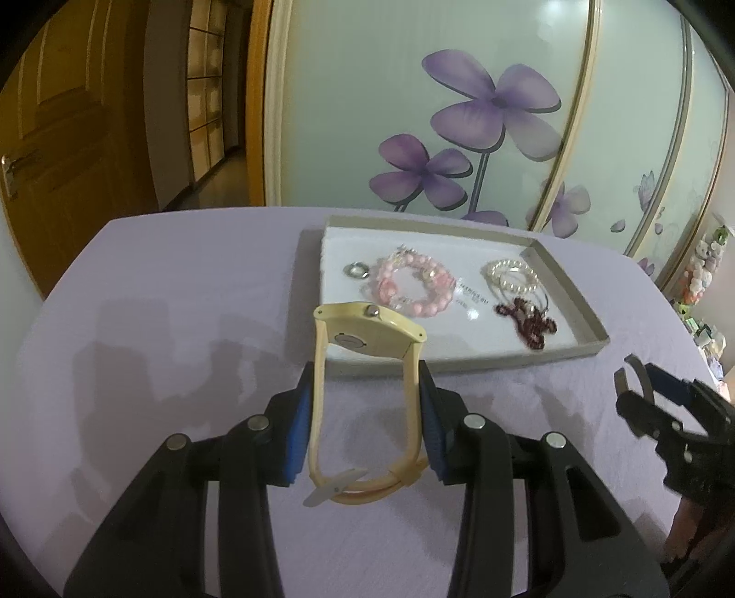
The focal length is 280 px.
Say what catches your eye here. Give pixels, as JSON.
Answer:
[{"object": "tray", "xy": [593, 341]}]

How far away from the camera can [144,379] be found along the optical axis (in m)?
0.161

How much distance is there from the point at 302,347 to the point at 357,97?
588 millimetres

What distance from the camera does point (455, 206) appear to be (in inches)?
29.53

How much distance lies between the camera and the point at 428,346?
223 millimetres

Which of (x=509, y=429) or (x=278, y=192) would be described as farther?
(x=278, y=192)

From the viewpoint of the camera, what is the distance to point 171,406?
0.153 m

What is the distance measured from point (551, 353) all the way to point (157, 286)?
38.2cm

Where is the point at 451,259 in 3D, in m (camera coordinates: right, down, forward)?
(0.099, -0.048, 0.319)

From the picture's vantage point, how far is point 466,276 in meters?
0.299

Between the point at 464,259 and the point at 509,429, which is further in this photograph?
the point at 464,259

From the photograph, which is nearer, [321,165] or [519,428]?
[519,428]

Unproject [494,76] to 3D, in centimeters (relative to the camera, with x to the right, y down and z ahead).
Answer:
(31.8, -55.3, 48.0)

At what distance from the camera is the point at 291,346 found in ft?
0.681

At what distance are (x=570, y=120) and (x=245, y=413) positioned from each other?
99.1 cm

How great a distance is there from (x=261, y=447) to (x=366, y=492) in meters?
0.044

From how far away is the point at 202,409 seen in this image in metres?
0.158

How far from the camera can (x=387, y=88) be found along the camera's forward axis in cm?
51.0
